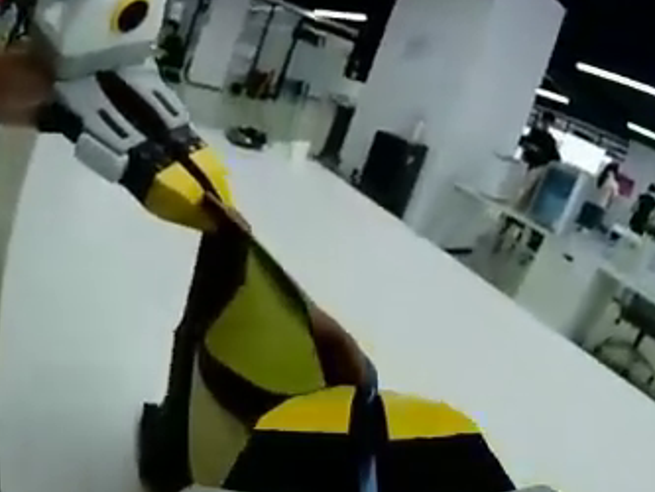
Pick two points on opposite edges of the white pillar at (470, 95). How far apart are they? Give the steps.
Real size ≈ 139.2 cm
Opposite edges: (375, 59), (526, 117)
Size in pixels = sqrt((526 - 375)^2 + (117 - 59)^2) = 162 px
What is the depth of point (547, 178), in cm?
245.3
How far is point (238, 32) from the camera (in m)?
5.897
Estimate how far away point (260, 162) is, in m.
1.570
